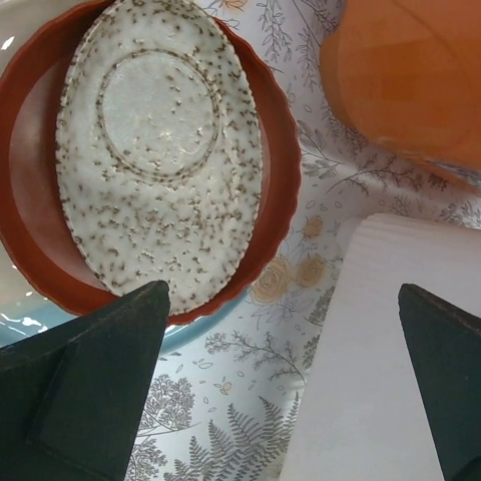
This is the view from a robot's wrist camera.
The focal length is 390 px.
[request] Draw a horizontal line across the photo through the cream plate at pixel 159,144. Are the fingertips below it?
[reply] Yes.
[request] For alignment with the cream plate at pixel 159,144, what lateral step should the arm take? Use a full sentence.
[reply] The sideways correction needed to align the end effector with the cream plate at pixel 159,144 is 0.069 meters to the left.
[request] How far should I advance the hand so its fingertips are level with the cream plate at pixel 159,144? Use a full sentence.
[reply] In the pointing direction, the distance still to close between the jaws and the cream plate at pixel 159,144 is 0.097 meters.
